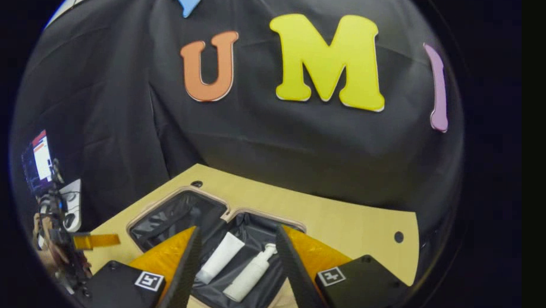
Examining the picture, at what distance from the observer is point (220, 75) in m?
0.70

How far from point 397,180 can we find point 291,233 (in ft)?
2.29

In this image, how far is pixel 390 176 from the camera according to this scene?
0.64 meters

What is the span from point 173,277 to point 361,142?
2.243 ft

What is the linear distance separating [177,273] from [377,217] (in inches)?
27.86

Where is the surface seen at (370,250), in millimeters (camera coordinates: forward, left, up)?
(461, -310, -308)

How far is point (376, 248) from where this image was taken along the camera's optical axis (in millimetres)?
466

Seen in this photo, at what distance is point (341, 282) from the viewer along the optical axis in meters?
0.07

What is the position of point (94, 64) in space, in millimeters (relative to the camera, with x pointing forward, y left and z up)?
(536, 809, 528)

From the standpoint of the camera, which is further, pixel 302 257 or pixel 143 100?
pixel 143 100

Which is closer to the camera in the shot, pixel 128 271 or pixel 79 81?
pixel 128 271

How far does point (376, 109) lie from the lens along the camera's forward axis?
0.57m

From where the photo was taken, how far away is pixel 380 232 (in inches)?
20.76

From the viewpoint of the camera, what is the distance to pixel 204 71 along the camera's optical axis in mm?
699

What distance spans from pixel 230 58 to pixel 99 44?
0.67 m

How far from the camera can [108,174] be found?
803 mm

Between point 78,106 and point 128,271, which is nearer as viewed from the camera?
point 128,271
